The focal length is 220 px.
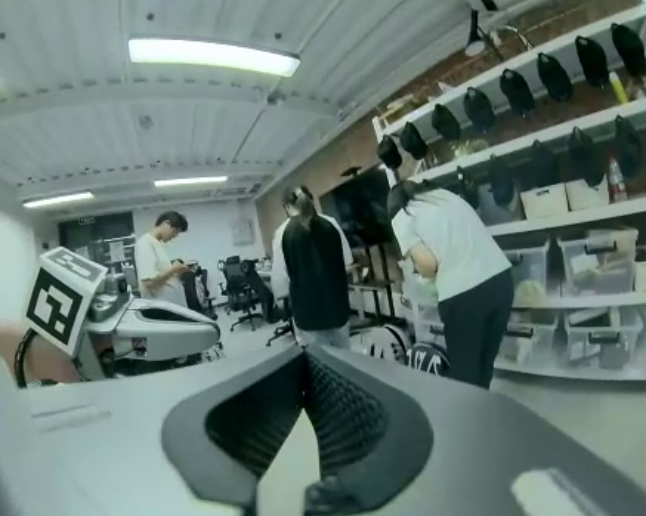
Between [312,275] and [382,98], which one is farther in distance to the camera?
[382,98]

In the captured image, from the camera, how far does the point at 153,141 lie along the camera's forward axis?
225.9 cm

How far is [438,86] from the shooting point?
5.105 ft

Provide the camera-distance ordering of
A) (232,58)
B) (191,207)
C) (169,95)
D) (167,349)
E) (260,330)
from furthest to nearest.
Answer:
(191,207)
(260,330)
(169,95)
(232,58)
(167,349)

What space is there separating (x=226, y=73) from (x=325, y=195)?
5.521 feet

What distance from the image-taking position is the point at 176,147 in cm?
260.7

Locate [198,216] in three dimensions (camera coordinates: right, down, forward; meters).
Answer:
(-2.583, -0.836, 4.180)

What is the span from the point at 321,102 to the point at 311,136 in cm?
76.4

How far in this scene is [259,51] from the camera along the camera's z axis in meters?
1.087

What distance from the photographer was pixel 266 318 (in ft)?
8.480

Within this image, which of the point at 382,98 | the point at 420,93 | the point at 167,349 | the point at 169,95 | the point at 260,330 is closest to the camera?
the point at 167,349

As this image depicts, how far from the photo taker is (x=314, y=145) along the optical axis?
9.927 ft

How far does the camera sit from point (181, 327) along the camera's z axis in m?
0.186

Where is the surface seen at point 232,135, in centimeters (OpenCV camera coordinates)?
(-128.8, -176.1, 277.1)

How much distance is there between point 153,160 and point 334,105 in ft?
9.492

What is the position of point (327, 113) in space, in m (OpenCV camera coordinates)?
(0.078, -1.795, 2.444)

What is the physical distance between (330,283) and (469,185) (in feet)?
3.190

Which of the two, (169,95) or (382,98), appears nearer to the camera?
(169,95)

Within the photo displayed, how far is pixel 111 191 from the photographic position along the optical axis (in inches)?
116.77

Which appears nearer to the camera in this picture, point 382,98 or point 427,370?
point 427,370

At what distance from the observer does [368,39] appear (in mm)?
1484

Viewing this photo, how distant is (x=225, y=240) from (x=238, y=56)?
3.829 metres

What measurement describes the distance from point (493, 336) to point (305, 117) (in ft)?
10.282
